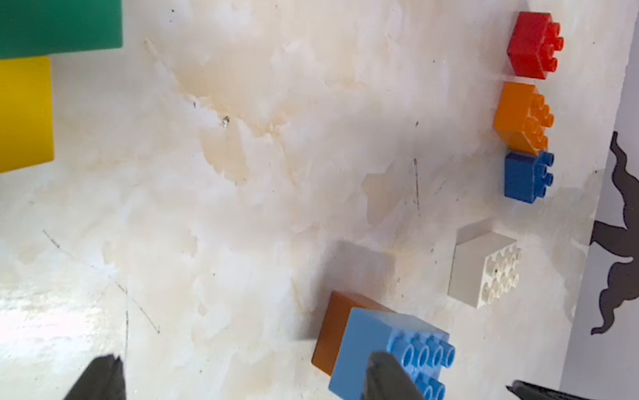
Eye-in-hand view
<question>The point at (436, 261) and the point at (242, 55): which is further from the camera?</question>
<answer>the point at (436, 261)</answer>
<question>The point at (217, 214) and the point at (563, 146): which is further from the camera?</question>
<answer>the point at (563, 146)</answer>
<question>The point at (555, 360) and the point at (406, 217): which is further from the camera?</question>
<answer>the point at (555, 360)</answer>
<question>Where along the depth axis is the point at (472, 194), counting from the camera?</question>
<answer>362 millimetres</answer>
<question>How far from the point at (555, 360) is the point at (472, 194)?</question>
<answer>389 millimetres</answer>
